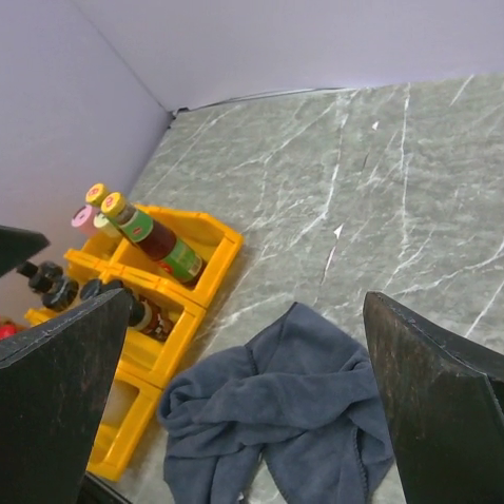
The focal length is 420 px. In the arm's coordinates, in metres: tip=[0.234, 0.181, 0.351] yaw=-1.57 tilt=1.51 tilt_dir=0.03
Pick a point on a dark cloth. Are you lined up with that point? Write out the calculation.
Dark cloth: pixel (290, 395)
Going straight down, the gripper lands at: (430, 454)
Gap right in the image ≈ -0.126 m
Gap up in the image ≈ 0.063 m
Image right, in the arm's axes = (cos(yaw), sin(yaw)) = (cos(-1.57), sin(-1.57)) = (0.001, -1.000)
Image up, in the arm's axes = (-sin(yaw), cos(yaw)) = (1.000, 0.001)
Move = gap right × image right + gap up × image up = -0.126 × (0.001, -1.000) + 0.063 × (1.000, 0.001) = (0.063, 0.126) m
New position = tip + move = (0.234, 0.181) + (0.063, 0.126) = (0.297, 0.307) m
Length of the move = √(0.063² + 0.126²) = 0.141 m
Lined up (within 0.02 m)? 0.141 ≥ 0.02, so no
